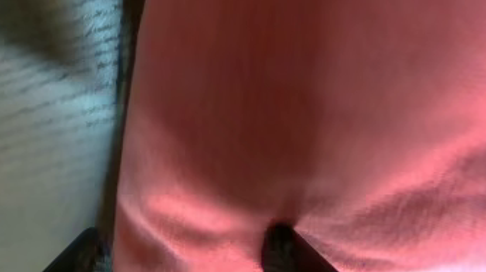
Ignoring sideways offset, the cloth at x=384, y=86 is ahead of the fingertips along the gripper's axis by 2.3cm.
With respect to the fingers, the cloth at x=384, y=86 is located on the right.
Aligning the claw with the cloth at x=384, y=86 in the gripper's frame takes 4.6cm right and 2.7cm up.
